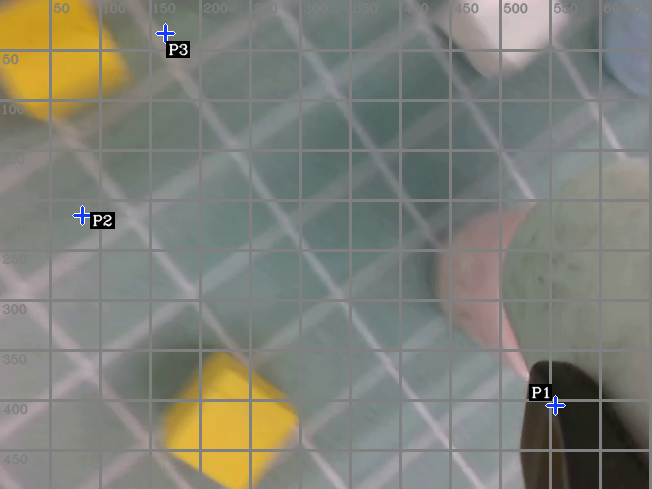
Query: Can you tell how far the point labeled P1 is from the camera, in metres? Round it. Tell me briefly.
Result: Relative to the camera, the point labeled P1 sits at a depth of 0.10 meters.
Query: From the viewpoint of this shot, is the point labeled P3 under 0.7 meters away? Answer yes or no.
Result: Yes.
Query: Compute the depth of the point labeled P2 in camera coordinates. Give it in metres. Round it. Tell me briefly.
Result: The camera is separated from the point labeled P2 by 0.28 meters.
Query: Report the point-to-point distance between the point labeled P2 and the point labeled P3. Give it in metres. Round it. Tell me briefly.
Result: Between the point labeled P2 and the point labeled P3, the distance is 0.08 meters.
